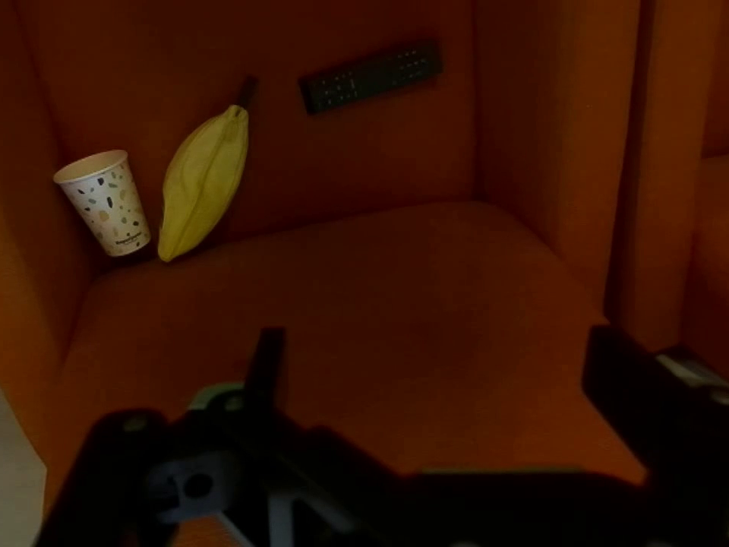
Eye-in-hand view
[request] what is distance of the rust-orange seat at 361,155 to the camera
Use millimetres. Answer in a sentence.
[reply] In camera coordinates, the rust-orange seat at 361,155 has a depth of 765mm.
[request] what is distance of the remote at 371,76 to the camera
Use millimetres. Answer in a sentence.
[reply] In camera coordinates, the remote at 371,76 has a depth of 711mm.
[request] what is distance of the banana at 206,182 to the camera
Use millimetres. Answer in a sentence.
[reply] In camera coordinates, the banana at 206,182 has a depth of 691mm.
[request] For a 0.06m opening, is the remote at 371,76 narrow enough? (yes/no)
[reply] Yes.
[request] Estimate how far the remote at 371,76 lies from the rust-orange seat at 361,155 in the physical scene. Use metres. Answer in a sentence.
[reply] A string stretched from the rust-orange seat at 361,155 to the remote at 371,76 would measure 0.105m.
